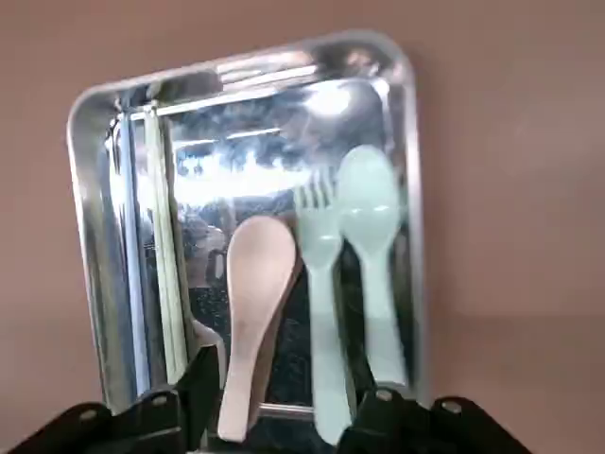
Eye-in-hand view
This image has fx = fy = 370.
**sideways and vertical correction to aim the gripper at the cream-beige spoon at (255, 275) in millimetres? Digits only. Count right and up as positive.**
-17, 25

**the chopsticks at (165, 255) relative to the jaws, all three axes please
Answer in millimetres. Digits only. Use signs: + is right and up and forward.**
-81, 27, 85

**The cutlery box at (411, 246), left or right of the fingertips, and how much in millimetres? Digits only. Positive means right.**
65

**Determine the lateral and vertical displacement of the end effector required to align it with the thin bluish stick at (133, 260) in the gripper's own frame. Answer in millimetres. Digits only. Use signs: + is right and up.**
-106, 22

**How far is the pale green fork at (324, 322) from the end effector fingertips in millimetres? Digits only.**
56

